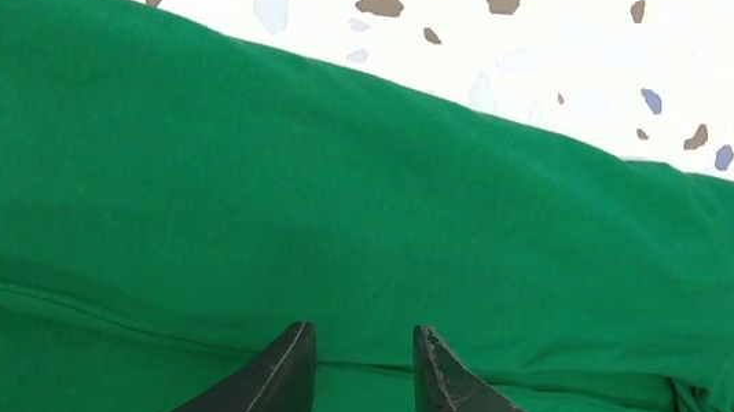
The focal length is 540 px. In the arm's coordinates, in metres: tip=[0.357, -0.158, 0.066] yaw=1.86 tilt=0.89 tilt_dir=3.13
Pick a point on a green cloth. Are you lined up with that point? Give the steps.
Green cloth: pixel (171, 191)
Going straight down, the gripper lands at: (320, 313)
Gap right in the picture: about -0.050 m
Gap up in the picture: about 0.042 m
Picture right, in the arm's axes = (cos(yaw), sin(yaw)) = (cos(1.86), sin(1.86)) = (-0.285, 0.958)
Picture up, in the arm's axes = (-sin(yaw), cos(yaw)) = (-0.958, -0.285)
Move = gap right * picture right + gap up * picture up = -0.050 * (-0.285, 0.958) + 0.042 * (-0.958, -0.285) = (-0.026, -0.060) m
New position = tip + move = (0.357, -0.158) + (-0.026, -0.060) = (0.331, -0.218) m
Distance to move = sqrt((-0.026)^2 + (-0.060)^2) = 0.065 m
Lined up (within 0.02 m)? 0.065 >= 0.02, so no
